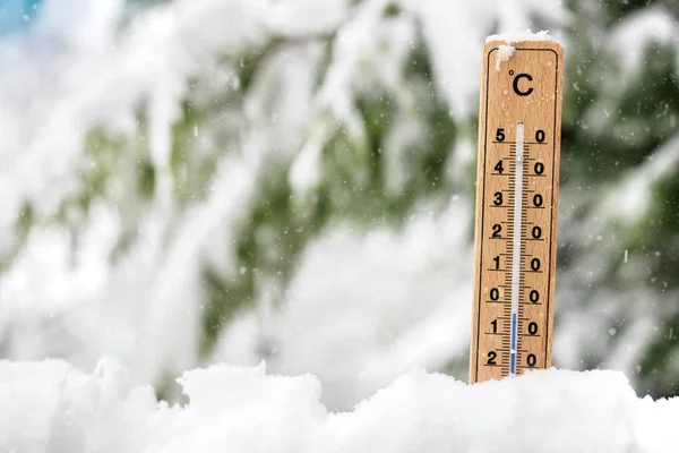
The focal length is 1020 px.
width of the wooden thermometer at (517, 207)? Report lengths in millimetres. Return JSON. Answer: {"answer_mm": 39}
